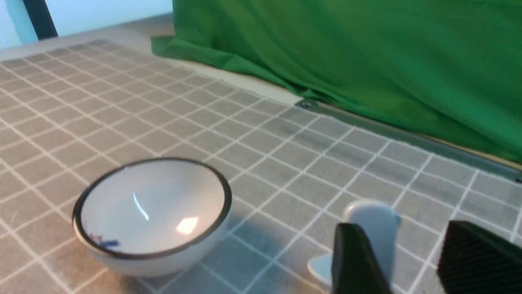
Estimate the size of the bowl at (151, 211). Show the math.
Physical span ≈ 10.8 cm
Edge pixels: (72, 217), (227, 217)
Span in pixels = 227 - 72 = 155 px
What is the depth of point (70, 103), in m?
0.505
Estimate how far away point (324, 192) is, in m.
0.363
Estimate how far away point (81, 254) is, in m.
0.296
